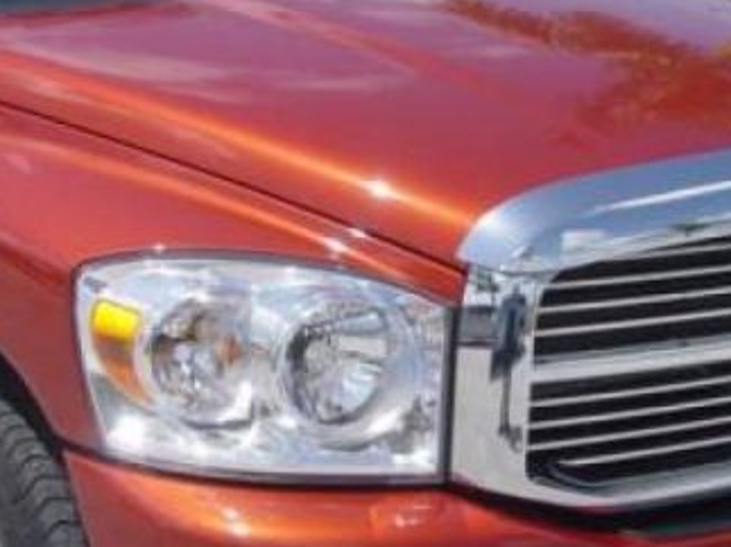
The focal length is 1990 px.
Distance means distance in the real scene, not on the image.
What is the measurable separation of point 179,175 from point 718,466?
0.87 meters

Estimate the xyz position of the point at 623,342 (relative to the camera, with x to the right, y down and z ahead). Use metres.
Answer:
(0.35, 0.09, 2.72)

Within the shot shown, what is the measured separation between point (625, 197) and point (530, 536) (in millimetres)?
469

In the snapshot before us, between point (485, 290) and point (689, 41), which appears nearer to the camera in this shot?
point (485, 290)

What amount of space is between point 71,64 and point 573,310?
974mm

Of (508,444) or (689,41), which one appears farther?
(689,41)

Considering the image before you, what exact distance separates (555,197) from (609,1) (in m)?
1.17

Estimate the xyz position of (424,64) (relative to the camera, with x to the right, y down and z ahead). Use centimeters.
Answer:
(9, -33, 314)

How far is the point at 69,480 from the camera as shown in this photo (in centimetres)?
284

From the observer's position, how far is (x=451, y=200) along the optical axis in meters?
2.67

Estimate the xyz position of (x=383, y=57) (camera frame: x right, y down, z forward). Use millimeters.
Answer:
(29, -344, 3169)

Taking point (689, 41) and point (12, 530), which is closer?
point (12, 530)

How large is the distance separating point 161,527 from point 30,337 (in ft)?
1.30

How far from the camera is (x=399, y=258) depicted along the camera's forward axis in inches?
104

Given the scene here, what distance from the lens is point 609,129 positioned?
289 centimetres

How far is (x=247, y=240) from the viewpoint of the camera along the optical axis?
272cm

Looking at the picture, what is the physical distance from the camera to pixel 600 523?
8.91ft

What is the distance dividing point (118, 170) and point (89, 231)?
13cm

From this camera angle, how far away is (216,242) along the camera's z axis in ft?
8.95

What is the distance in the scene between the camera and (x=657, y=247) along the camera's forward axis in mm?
2681

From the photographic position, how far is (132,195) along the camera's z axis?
2.85 metres
